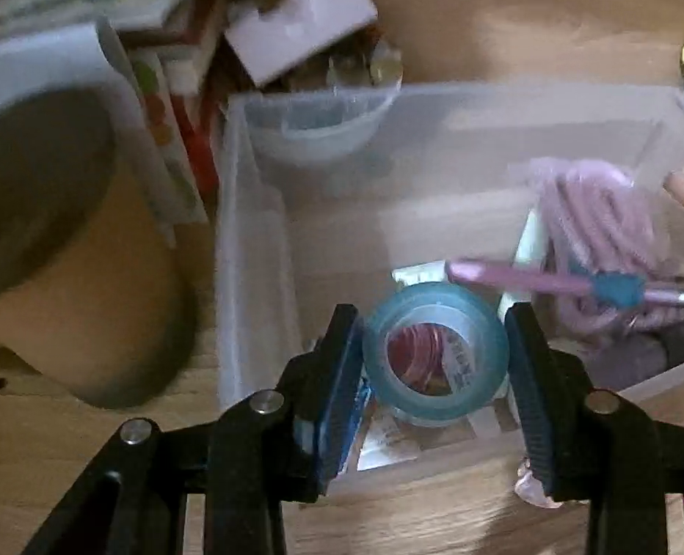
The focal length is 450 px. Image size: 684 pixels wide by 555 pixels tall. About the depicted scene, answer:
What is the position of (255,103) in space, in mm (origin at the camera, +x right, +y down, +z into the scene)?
(-41, -76, 189)

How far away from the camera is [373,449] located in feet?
0.504

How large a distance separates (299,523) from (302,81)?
0.206 metres

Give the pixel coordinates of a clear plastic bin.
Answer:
(259, 199)

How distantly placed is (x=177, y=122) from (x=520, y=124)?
0.175 metres

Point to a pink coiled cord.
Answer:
[589, 207]

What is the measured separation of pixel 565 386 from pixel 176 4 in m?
0.174

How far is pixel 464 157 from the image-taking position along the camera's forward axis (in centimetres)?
23.0

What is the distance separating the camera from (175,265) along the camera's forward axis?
0.640 ft

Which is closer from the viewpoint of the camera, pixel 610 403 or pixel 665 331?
pixel 610 403

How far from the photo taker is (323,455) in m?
0.077

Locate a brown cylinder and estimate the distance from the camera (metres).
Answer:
(48, 243), 0.107 metres

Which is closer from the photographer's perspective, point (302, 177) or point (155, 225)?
point (155, 225)

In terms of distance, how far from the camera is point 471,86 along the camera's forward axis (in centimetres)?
19.5

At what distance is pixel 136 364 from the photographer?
0.565 ft

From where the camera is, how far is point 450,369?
0.560 feet

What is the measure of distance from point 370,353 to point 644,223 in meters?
0.189

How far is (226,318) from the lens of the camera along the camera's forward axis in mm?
131

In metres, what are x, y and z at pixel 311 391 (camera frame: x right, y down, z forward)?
(-0.007, 0.023, 0.088)

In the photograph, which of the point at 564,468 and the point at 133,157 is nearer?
the point at 564,468
